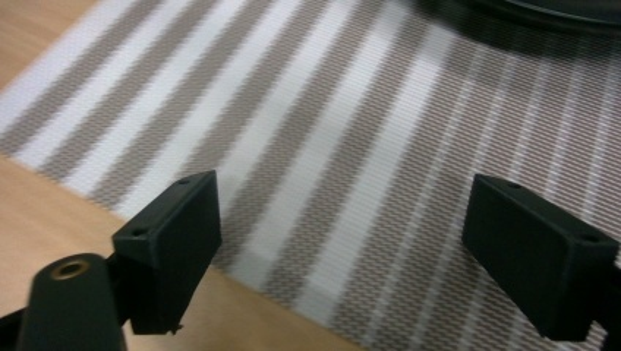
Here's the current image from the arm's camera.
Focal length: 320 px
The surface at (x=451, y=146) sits 4.6 inches from the camera.
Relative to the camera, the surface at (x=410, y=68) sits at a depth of 5.1 inches.
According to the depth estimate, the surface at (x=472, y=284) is 3.9 inches from the camera.
